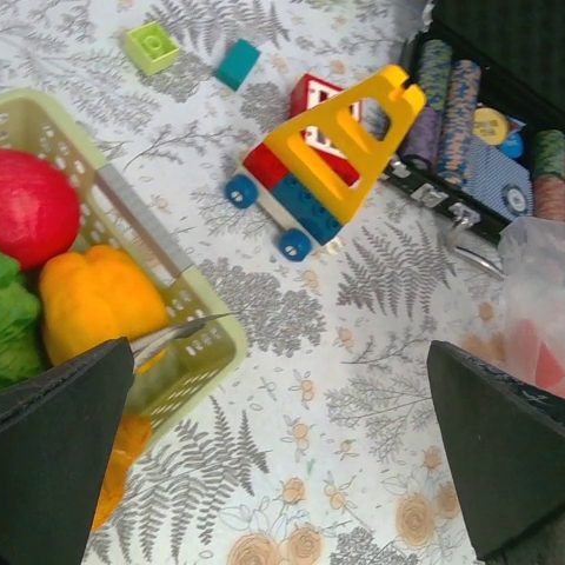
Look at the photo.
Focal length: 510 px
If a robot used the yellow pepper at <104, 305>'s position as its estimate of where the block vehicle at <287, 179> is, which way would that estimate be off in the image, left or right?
left
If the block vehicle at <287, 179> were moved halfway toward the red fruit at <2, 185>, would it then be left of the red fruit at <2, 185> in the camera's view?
no
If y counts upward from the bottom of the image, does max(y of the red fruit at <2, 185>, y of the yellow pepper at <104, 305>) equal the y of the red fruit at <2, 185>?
yes
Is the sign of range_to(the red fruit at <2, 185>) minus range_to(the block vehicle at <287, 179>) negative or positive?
negative
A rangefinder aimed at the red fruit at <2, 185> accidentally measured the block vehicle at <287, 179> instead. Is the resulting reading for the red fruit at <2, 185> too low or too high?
too high
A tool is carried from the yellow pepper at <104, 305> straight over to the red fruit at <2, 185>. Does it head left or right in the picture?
left
